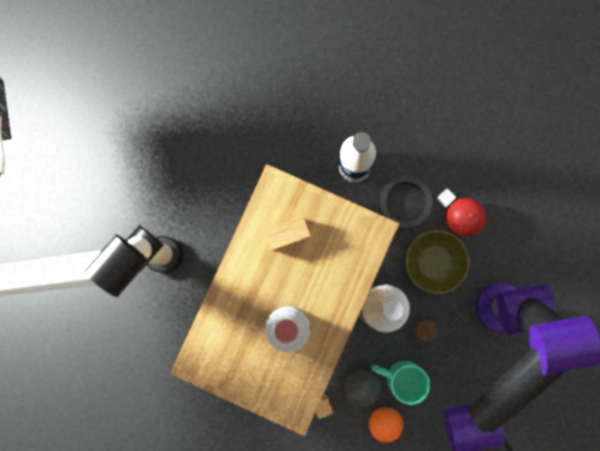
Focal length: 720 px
The distance between the lens and the bowl at pixel column 437, row 262 is 1.36 meters.
Relative to the camera, the mug at pixel column 406, row 381 sits at a depth of 1.34 meters.
Of the spot at column 307, row 369 and the cylinder at pixel column 425, row 331, the one in front from the camera's view is the spot at column 307, row 369.
Comparing how far the spot at column 106, row 265 and the spot at column 478, row 221 are from the camera, the nearer is the spot at column 106, row 265.
From the lens, the spot at column 410, row 250 is about 1.33 meters away.
Relative to the camera, the spot at column 260, row 397 sits at a depth of 1.03 meters.
The distance between the lens and the spot at column 100, row 242 is 1.38 meters.
From the look of it, the spot at column 396, row 365 is 1.31 meters from the camera.
